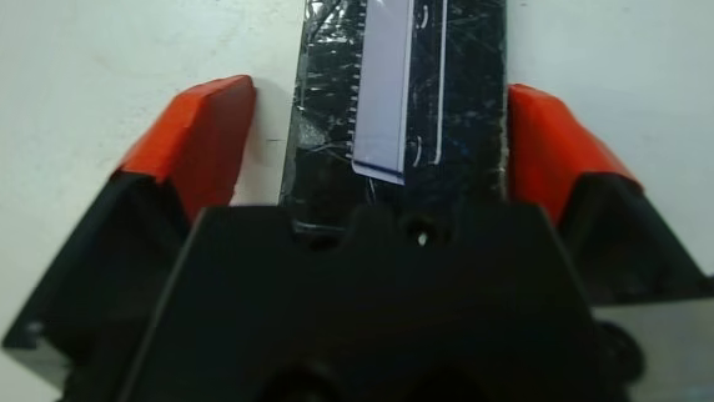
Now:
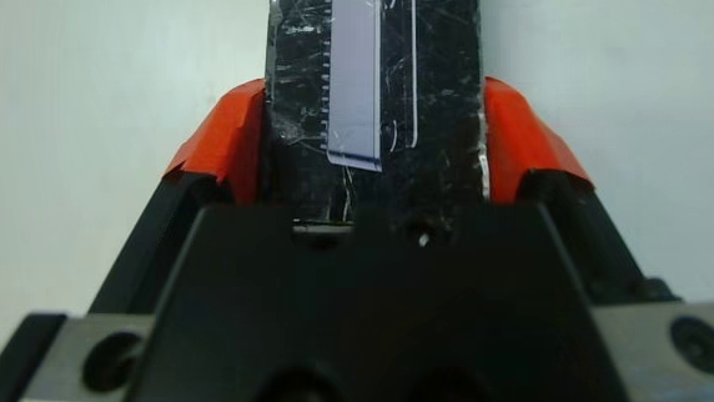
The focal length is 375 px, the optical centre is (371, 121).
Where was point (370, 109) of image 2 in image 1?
moved
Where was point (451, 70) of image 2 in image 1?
moved
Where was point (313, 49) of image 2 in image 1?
moved
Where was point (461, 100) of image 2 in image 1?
moved
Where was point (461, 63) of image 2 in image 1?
moved
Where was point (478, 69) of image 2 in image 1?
moved
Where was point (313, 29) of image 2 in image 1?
moved
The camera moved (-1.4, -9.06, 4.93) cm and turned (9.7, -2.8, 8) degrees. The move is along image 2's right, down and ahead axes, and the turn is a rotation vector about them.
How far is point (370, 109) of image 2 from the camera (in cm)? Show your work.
In image 1: it moved, so can't triangulate
Depth ≈ 10.1 cm
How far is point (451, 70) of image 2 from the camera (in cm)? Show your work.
In image 1: it moved, so can't triangulate
Depth ≈ 10.1 cm
